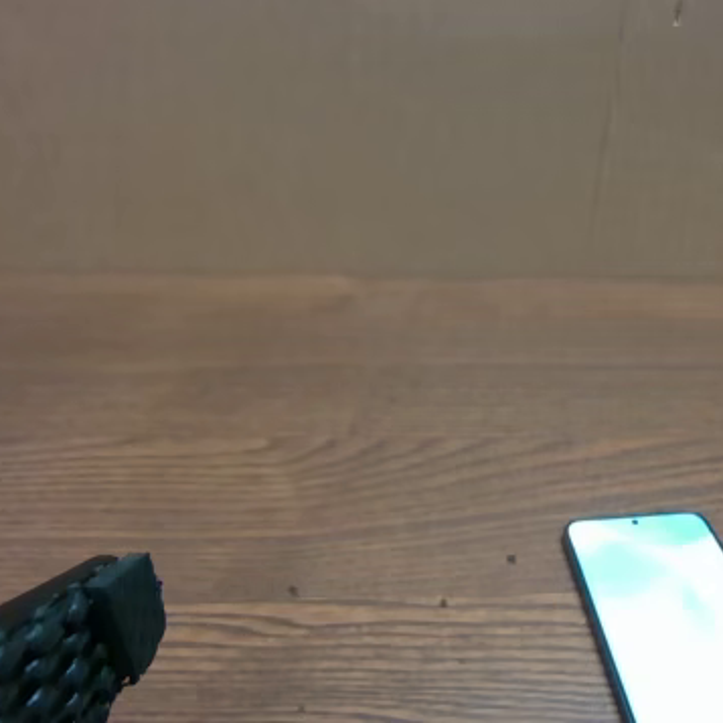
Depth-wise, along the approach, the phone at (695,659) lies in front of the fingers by 11.6 centimetres.
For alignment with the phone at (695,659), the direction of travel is right.
